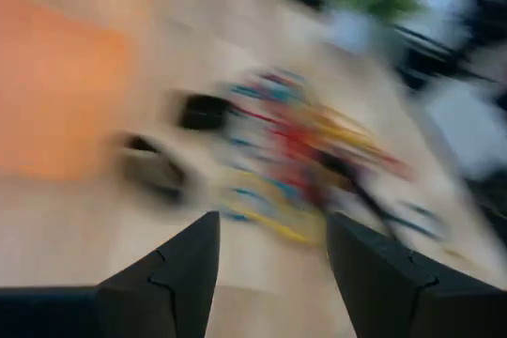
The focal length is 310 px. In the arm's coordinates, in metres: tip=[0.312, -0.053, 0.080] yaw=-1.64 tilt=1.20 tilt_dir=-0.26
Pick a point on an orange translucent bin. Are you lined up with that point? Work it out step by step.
Orange translucent bin: pixel (36, 65)
Going straight down, the gripper lands at: (204, 304)
Error right in the image ≈ -0.141 m
Error up in the image ≈ 0.133 m
Image right, in the arm's axes = (cos(yaw), sin(yaw)) = (cos(-1.64), sin(-1.64)) = (-0.069, -0.998)
Image up, in the arm's axes = (-sin(yaw), cos(yaw)) = (0.998, -0.069)
Move = error right × image right + error up × image up = -0.141 × (-0.069, -0.998) + 0.133 × (0.998, -0.069) = (0.142, 0.132) m
New position = tip + move = (0.312, -0.053) + (0.142, 0.132) = (0.454, 0.079) m
Distance to move = √(0.142² + 0.132²) = 0.194 m
Lined up (within 0.02 m)? 0.194 ≥ 0.02, so no
